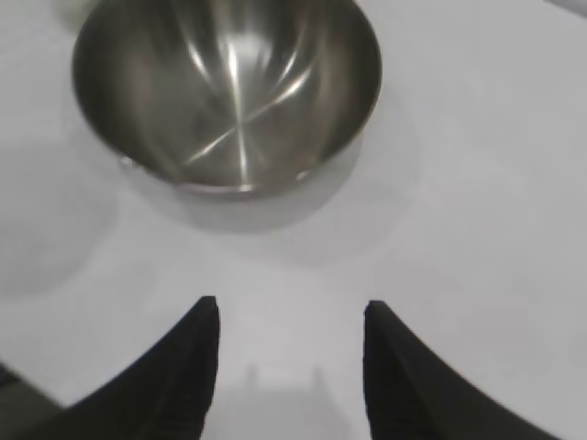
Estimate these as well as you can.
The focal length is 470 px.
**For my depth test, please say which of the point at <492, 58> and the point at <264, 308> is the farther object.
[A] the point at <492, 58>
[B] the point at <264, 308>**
[A] the point at <492, 58>

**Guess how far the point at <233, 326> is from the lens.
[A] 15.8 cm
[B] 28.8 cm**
[B] 28.8 cm

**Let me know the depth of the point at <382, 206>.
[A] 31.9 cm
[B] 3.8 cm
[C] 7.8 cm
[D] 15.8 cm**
[A] 31.9 cm

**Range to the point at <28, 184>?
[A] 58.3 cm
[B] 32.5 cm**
[B] 32.5 cm

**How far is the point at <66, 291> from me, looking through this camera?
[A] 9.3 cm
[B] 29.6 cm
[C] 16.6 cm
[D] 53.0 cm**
[B] 29.6 cm

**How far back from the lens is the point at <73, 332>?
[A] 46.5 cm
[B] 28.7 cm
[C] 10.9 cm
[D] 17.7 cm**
[B] 28.7 cm

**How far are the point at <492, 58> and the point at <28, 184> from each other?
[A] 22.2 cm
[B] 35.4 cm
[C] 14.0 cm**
[B] 35.4 cm

